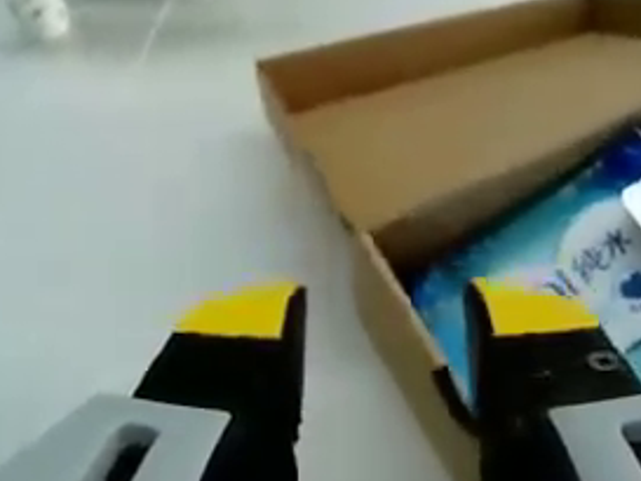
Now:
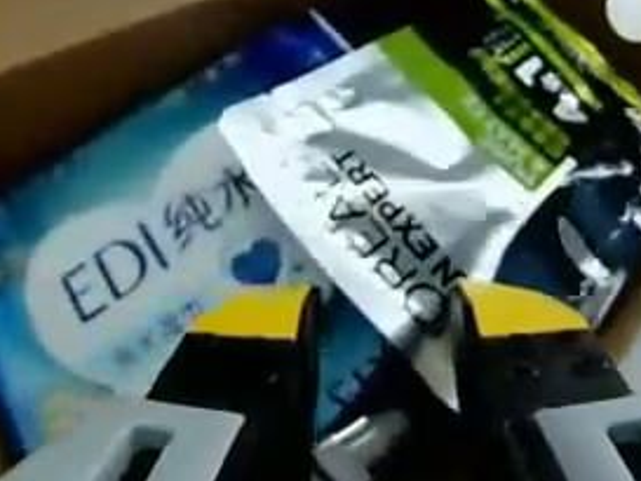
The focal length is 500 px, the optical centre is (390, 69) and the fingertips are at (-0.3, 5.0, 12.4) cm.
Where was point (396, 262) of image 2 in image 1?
out of view
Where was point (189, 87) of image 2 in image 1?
[576, 183]
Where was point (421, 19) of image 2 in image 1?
out of view
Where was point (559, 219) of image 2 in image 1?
out of view
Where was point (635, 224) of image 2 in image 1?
out of view
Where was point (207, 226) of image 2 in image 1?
[601, 268]
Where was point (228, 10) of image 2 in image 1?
[601, 133]
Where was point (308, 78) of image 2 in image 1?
out of view
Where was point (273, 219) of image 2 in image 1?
out of view
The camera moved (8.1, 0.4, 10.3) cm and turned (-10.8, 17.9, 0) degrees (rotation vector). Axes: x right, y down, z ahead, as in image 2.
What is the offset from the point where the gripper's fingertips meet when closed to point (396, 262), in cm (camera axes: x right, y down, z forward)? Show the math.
Same point in image 1: out of view, so can't triangulate
Depth by eye ≈ 12.1 cm
Right of the camera ≈ 0.2 cm
Down from the camera ≈ 4.9 cm
Offset = (right, down, depth) - fingertips = (0.2, 4.9, 12.1) - (-0.3, 5.0, 12.4) = (0.5, -0.1, -0.3) cm
Between the fingers? yes
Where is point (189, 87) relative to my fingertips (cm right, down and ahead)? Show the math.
Same point in image 1: (576, 183)
Lens distortion: too large to triangulate
Depth by eye ≈ 15.8 cm
Right of the camera ≈ -6.8 cm
Down from the camera ≈ 0.6 cm
Offset = (right, down, depth) - fingertips = (-6.8, 0.6, 15.8) - (-0.3, 5.0, 12.4) = (-6.5, -4.4, 3.4) cm
Between the fingers? no
